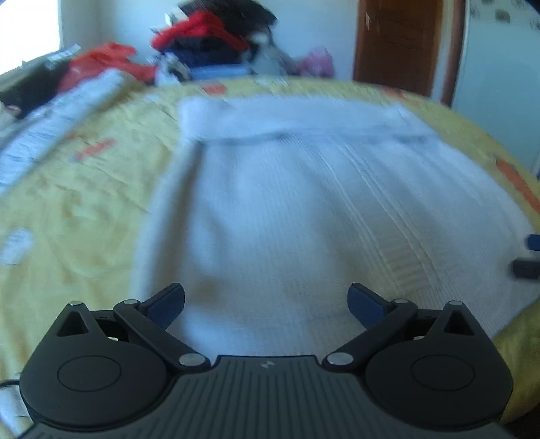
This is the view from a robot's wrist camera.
Checking the point at 278,341 against the point at 300,231, the farther from the camera turns out to be the point at 300,231.
In the depth comparison of the point at 107,202 and the point at 106,76, the closer one is the point at 107,202.
Between the point at 166,189 and the point at 120,179, the one closer to the camera is the point at 166,189.
Measured from the camera, the point at 394,86 is 2013 mm away.
